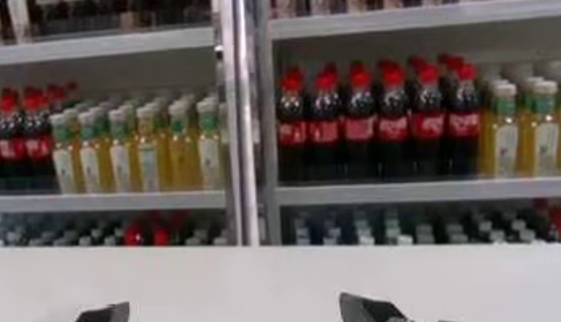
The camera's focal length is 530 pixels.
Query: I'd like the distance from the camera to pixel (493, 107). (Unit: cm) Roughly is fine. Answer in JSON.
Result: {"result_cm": 114}
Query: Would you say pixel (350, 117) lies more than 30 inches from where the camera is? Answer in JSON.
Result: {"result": true}
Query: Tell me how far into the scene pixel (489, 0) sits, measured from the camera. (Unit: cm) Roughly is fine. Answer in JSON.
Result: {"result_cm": 110}
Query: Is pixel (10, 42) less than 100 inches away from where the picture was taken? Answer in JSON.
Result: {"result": true}
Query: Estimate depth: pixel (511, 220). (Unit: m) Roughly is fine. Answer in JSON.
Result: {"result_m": 1.30}
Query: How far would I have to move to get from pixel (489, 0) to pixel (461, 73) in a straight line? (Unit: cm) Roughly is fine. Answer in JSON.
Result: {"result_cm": 15}
